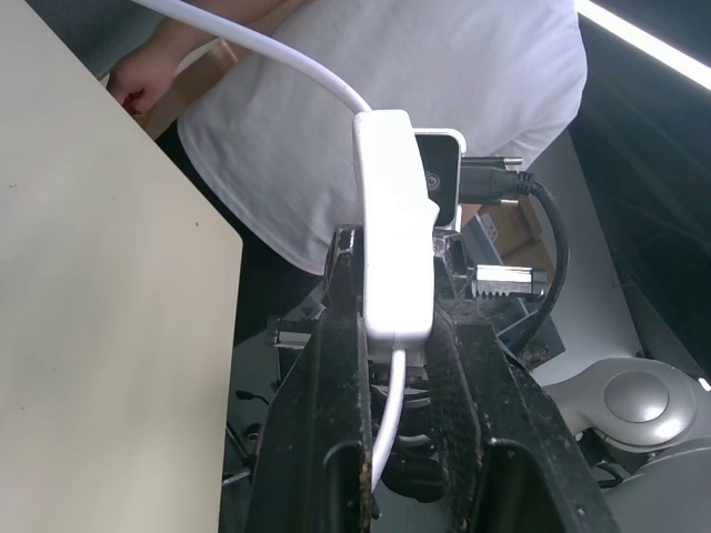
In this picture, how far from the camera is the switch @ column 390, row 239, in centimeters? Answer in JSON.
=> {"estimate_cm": 8.7}
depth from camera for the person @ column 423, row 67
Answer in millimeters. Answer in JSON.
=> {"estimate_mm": 637}
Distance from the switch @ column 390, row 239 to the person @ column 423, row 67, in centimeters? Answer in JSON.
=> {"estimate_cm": 62.8}
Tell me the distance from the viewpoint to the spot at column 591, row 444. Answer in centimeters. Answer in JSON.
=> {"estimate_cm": 29.9}
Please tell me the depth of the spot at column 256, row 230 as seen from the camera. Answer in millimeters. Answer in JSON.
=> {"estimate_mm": 730}
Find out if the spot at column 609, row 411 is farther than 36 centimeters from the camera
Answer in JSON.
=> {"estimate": false}
